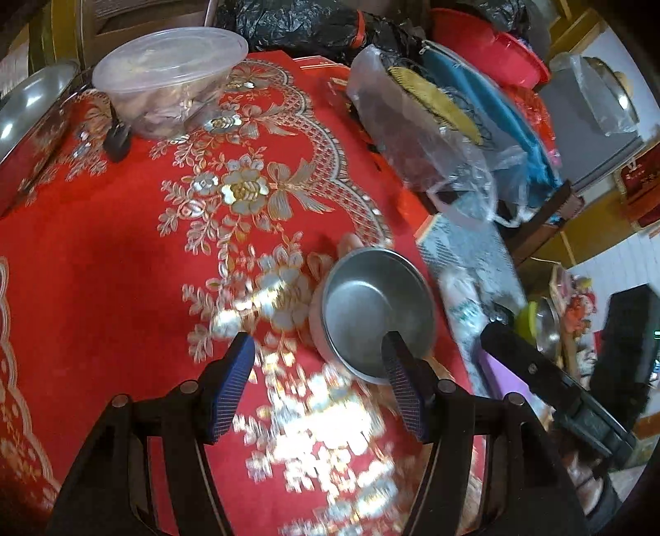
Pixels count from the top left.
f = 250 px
> Say which is more distant from the camera: pixel (507, 155) or pixel (362, 453). Reply in plain English.
Between pixel (507, 155) and pixel (362, 453), the more distant from the lens is pixel (507, 155).
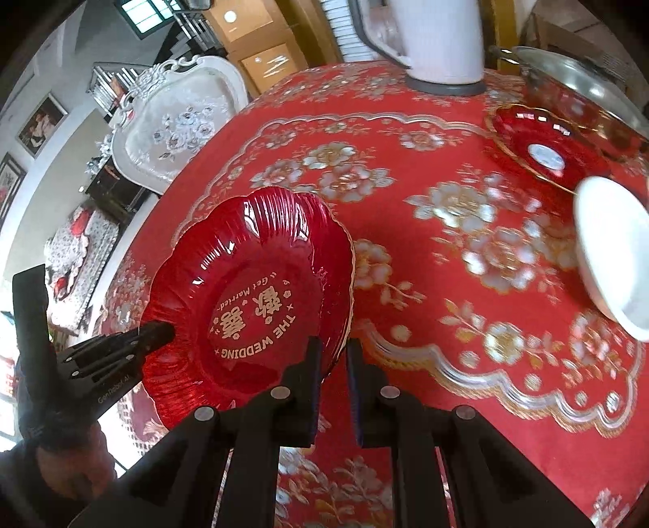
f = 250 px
> Say which is more distant from the camera: pixel (437, 274) or pixel (495, 417). Reply in plain English.
Between pixel (437, 274) and pixel (495, 417), the more distant from the lens is pixel (437, 274).
